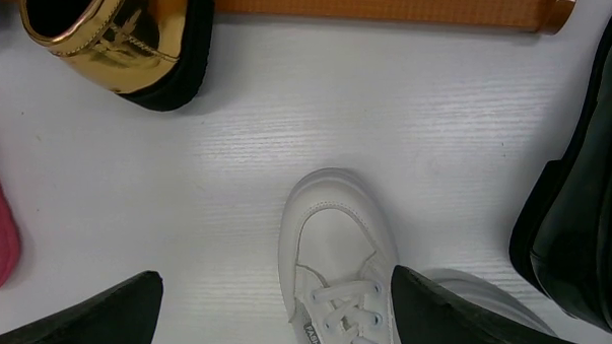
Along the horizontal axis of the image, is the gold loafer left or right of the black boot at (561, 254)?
left
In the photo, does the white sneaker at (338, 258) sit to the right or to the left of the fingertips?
right
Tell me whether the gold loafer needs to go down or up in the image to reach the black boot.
down
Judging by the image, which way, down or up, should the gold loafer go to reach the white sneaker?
down
